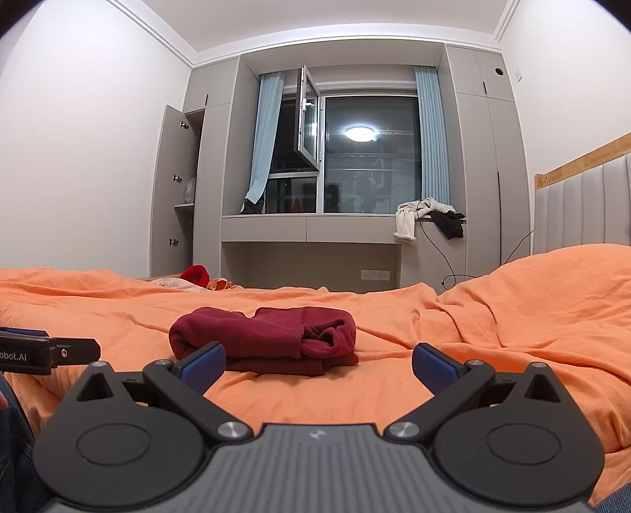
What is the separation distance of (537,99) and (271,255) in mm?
2561

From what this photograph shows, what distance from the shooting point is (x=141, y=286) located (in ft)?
2.61

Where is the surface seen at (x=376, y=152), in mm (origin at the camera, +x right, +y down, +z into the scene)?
(568, -1268, 2733)

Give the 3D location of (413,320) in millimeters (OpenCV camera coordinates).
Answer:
(175, 81, 525)

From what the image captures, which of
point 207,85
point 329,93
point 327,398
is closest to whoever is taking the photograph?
point 327,398

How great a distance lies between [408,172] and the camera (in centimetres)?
269.8

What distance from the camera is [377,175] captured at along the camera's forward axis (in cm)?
274.7

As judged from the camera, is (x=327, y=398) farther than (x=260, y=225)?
No

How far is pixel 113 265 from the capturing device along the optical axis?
5.639 ft

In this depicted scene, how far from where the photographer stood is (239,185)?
237.7 centimetres

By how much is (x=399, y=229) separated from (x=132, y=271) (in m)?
1.97

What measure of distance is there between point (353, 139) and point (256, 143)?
0.99 metres

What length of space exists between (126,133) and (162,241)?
3.137 ft

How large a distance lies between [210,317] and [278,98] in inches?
111.44

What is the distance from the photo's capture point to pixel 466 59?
1.71 meters

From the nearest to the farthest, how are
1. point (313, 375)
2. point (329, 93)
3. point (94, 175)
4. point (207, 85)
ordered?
1. point (313, 375)
2. point (94, 175)
3. point (207, 85)
4. point (329, 93)

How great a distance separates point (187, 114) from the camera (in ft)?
7.30

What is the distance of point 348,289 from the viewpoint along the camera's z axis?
8.226ft

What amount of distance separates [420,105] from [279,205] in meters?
1.70

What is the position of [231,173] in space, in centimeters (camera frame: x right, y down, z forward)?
(-74.0, -86.7, 224.4)

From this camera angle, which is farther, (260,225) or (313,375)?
(260,225)

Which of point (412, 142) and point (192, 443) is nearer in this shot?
point (192, 443)

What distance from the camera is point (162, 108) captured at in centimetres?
194.3
